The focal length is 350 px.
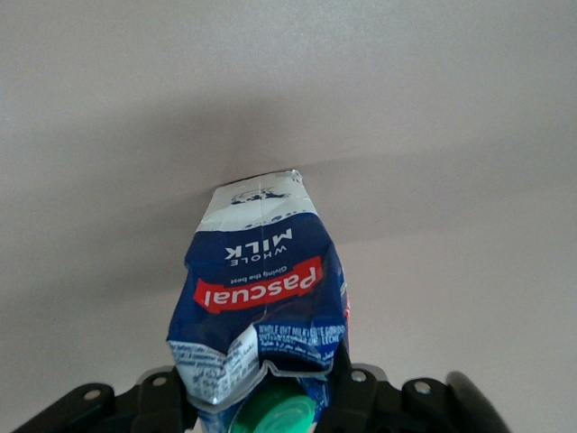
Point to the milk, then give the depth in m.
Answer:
(261, 280), 0.142 m

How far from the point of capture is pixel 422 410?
3.83 inches

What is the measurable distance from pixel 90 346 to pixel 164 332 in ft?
0.252

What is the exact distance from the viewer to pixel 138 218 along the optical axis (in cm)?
30.0

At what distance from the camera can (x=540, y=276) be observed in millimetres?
359

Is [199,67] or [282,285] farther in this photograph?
[199,67]

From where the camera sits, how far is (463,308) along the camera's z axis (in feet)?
1.205

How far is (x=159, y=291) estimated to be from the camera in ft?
1.081

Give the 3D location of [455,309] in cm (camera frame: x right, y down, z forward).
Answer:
(17.5, 9.7, 36.7)

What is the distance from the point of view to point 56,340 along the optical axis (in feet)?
1.122

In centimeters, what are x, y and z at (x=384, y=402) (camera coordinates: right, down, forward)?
(2.9, 5.7, 10.8)

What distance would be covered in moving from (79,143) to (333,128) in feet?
0.660

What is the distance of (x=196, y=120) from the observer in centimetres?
27.3

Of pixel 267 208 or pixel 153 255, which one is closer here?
pixel 267 208

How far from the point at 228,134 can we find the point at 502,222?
10.49 inches

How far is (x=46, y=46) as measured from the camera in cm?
24.5

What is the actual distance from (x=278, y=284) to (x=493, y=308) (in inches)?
12.93

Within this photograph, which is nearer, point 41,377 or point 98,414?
point 98,414
